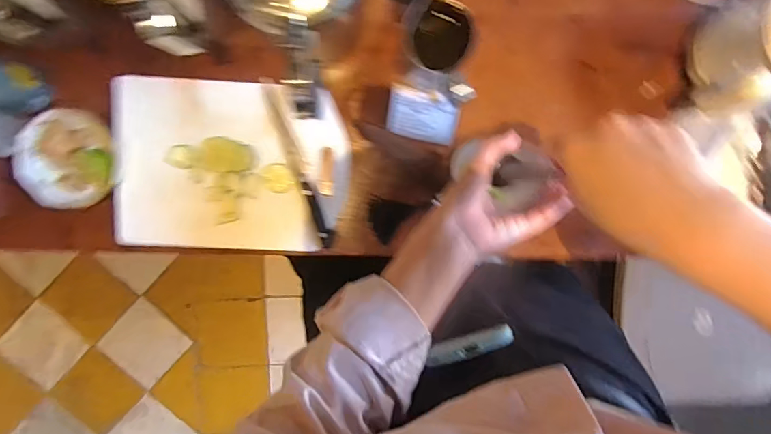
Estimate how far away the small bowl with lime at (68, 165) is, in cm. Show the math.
Edge pixels: (11, 158), (113, 158)
True size ≈ 12.9 cm
Size in pixels = 113 - 11 = 102 px
Focal length ≈ 470 px
Distance = focal length * true size / size in pixels = 470 * 12.9 / 102 = 59.4 cm
